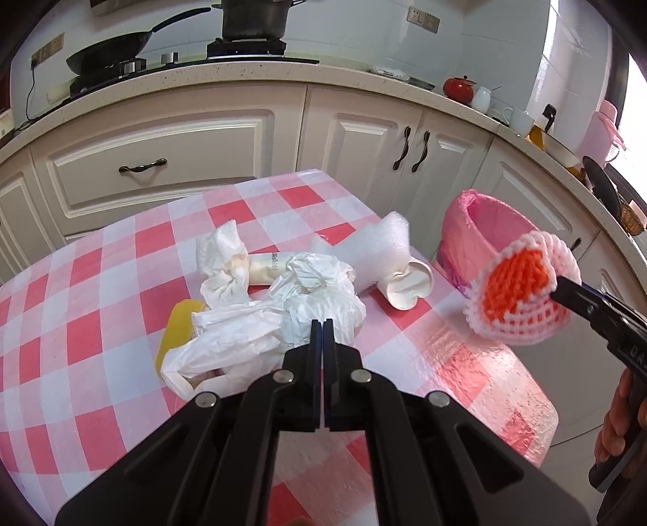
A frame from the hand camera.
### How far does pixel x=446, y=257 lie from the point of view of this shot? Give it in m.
The camera is 0.337 m from pixel x=446, y=257.

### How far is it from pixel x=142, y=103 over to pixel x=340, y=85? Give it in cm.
roughly 40.9 cm

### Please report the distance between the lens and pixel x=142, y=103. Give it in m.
It's about 0.317 m away.

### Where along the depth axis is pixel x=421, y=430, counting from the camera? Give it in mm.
Its depth is about 60 mm.

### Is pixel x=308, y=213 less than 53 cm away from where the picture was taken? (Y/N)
Y

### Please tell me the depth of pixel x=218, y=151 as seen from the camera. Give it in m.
The camera is 0.467 m from pixel x=218, y=151.

